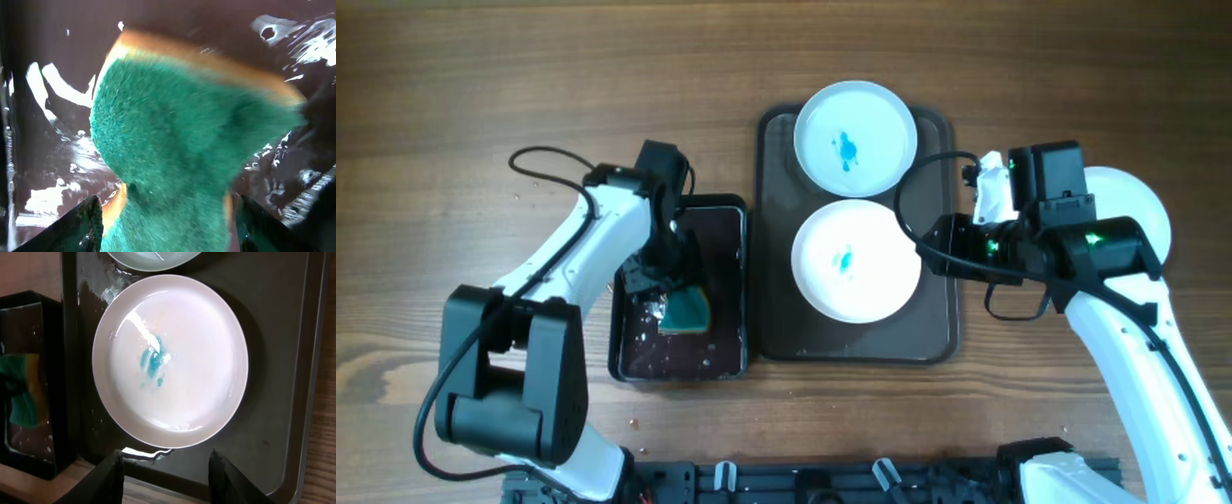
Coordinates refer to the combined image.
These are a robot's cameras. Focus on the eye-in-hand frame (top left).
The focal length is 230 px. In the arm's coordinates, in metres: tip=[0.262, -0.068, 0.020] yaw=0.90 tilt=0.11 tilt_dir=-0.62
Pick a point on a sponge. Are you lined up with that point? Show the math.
Sponge: at (183, 133)
Going straight down, the gripper lands at: (167, 202)
Error right in the picture ~ 0.005 m
Error up in the picture ~ 0.031 m
Picture right, in the arm's axes = (cos(yaw), sin(yaw)) = (cos(0.90), sin(0.90)) = (0.622, 0.783)
Picture up, in the arm's axes = (-sin(yaw), cos(yaw)) = (-0.783, 0.622)
Move = error right * picture right + error up * picture up = 0.005 * (0.622, 0.783) + 0.031 * (-0.783, 0.622) = (-0.021, 0.023) m
Target = tip + move = (0.262, -0.068) + (-0.021, 0.023) = (0.241, -0.045) m
Distance to move = sqrt((-0.021)**2 + 0.023**2) = 0.031 m
Lined up (within 0.02 m)? 0.031 >= 0.02, so no
